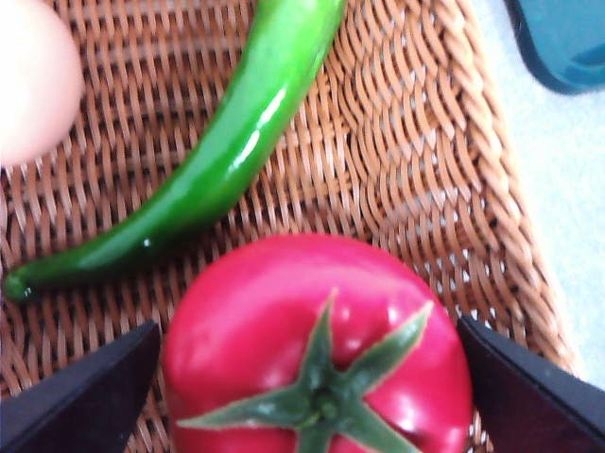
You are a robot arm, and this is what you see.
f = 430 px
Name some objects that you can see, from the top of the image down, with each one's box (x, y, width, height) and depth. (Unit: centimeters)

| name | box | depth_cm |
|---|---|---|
| brown wicker basket | [0, 0, 574, 452] | 15.8 |
| egg | [0, 0, 84, 167] | 13.3 |
| dark teal plastic object | [506, 0, 99, 93] | 21.2 |
| green chili pepper | [4, 0, 341, 302] | 14.9 |

